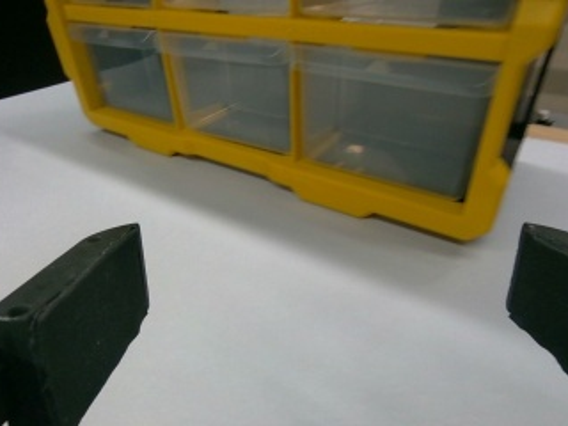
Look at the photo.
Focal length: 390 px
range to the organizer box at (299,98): 254 millimeters.
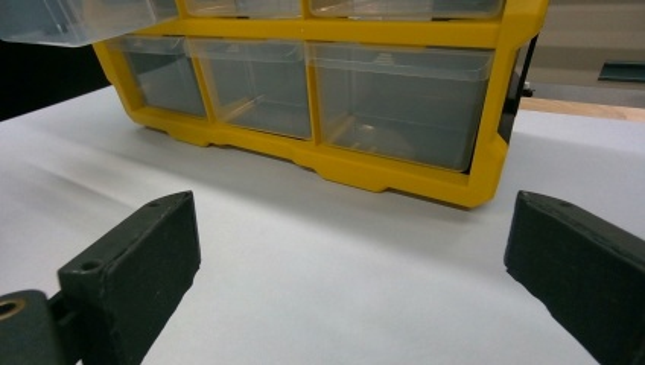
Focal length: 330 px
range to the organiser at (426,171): 228 millimeters.
